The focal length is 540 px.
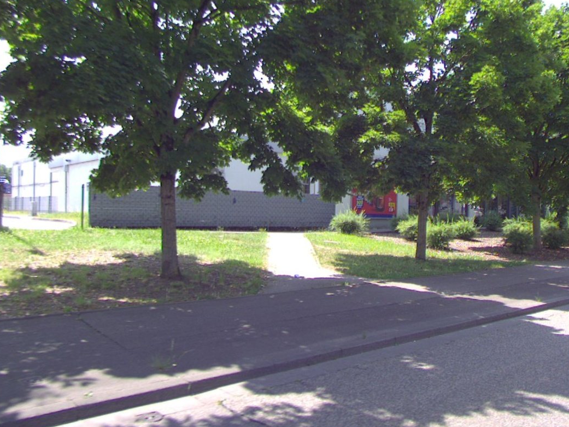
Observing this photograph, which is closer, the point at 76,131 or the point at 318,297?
the point at 318,297

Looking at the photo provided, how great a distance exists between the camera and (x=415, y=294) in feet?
31.8

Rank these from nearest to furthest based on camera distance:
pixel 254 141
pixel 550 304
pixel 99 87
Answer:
pixel 99 87
pixel 550 304
pixel 254 141

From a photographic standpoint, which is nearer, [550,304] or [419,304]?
[419,304]

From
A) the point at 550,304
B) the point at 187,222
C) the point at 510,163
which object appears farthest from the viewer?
the point at 187,222

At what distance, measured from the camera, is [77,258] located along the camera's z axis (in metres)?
11.7

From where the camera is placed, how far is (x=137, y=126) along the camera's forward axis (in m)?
9.94

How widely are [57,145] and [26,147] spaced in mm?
604

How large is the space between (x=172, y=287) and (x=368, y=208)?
61.3 ft

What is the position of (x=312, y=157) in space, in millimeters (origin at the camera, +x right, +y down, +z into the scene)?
(582, -1113, 11261)

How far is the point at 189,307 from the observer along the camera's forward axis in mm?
7880

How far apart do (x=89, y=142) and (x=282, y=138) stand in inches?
172

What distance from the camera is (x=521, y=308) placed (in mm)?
9084

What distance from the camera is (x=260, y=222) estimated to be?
22551mm

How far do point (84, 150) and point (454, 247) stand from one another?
13.1 meters

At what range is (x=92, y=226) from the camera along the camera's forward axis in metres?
18.0

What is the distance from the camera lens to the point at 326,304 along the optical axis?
8403 mm

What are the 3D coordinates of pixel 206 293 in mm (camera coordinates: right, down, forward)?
(-1280, 1264, 8925)

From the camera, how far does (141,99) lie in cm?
856

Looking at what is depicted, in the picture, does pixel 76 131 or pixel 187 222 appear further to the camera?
pixel 187 222

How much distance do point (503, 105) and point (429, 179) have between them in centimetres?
311

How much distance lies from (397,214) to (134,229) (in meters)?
15.4

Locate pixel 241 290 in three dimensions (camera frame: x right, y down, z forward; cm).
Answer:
(-75, 130, 950)
